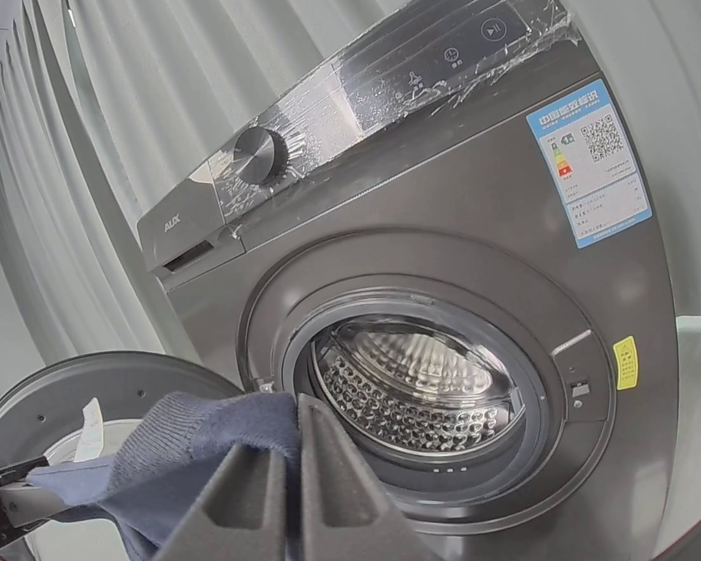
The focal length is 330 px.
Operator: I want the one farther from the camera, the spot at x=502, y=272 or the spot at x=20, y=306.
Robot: the spot at x=20, y=306
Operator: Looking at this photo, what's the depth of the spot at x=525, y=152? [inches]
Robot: about 9.2 inches
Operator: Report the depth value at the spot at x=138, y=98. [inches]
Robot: about 38.9 inches
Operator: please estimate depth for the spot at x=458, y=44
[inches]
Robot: about 8.3 inches
